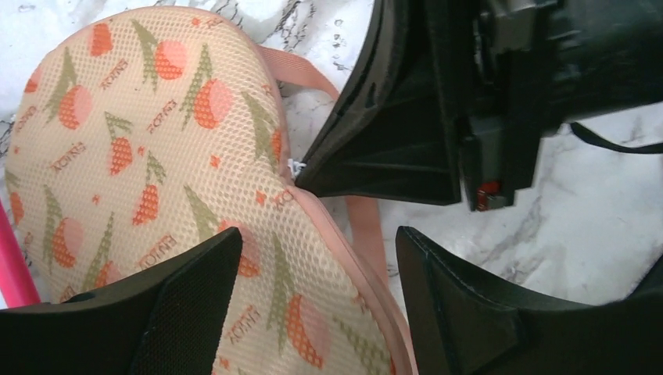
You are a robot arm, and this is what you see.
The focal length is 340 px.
Suppose someone insists the pink edging at pixel (17,284) is not closer to the camera than the pink strap at pixel (293,70). Are they right or wrong? -> Wrong.
Pushing the pink edging at pixel (17,284) in a straight line until it touches the pink strap at pixel (293,70): which way does the pink edging at pixel (17,284) travel in the camera's view, right or left? -> Right.
If the pink edging at pixel (17,284) were pushed sideways until it fit snugly against the pink strap at pixel (293,70), which way would it travel in the photo, left or right? -> Right.
Suppose a robot must pull the bag at pixel (148,158), not push it, so it lines up with the image centre. Which side of the bag at pixel (148,158) should the gripper hold, right or left? -> Right.
